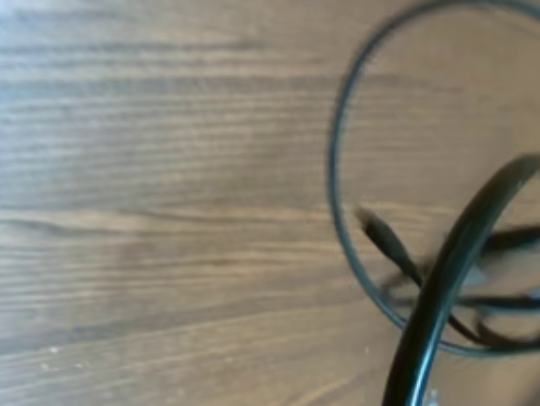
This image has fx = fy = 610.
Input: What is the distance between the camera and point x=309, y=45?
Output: About 19.1 in.
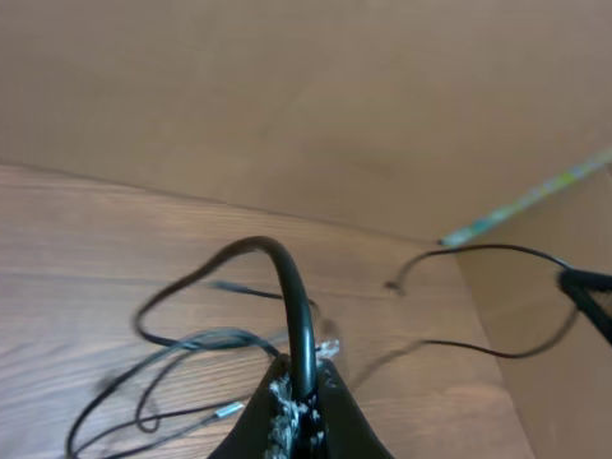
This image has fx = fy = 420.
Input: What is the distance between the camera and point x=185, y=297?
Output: About 24.9 in.
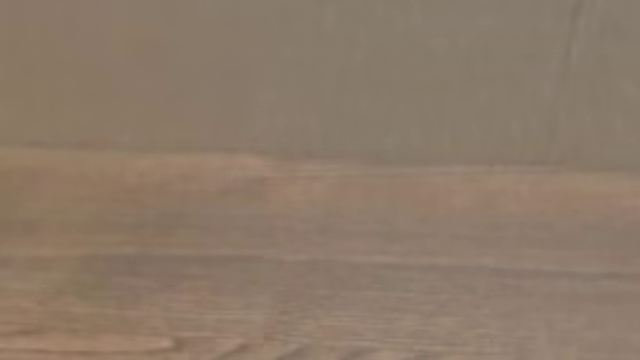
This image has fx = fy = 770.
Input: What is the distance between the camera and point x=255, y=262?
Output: About 18.7 in.
